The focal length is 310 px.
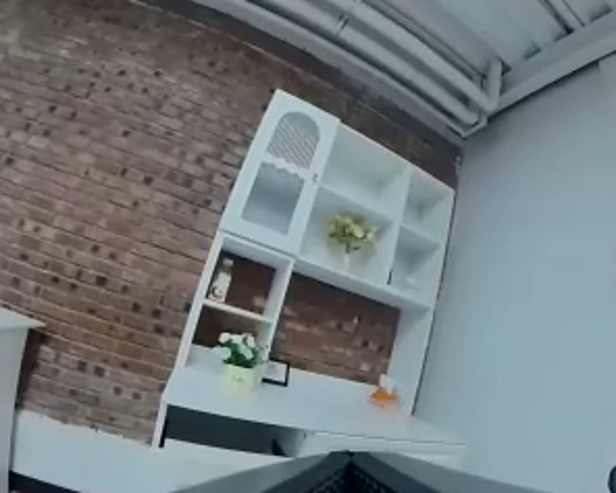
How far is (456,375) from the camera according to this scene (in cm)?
145.0

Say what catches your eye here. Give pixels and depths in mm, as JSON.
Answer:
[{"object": "desk", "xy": [321, 442], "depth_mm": 725}]

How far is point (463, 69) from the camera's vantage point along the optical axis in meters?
1.938

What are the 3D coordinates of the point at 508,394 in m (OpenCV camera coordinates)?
(0.911, 0.653, 1.146)

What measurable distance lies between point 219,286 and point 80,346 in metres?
0.654

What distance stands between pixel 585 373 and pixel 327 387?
1134mm

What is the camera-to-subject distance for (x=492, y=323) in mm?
1396

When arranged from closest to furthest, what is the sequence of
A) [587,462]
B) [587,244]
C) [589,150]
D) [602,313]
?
[587,462]
[602,313]
[587,244]
[589,150]

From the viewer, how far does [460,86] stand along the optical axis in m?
1.616

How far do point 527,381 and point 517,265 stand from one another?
60.4 centimetres

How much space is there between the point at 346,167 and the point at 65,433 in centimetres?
176.9

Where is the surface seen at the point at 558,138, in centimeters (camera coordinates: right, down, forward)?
(136.9, -66.7, 143.7)

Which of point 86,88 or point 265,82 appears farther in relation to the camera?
point 265,82

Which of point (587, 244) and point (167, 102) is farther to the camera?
point (167, 102)

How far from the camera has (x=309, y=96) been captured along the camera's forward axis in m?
1.754

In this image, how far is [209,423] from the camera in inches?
37.36

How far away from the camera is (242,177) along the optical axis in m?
1.173

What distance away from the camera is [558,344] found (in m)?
1.045
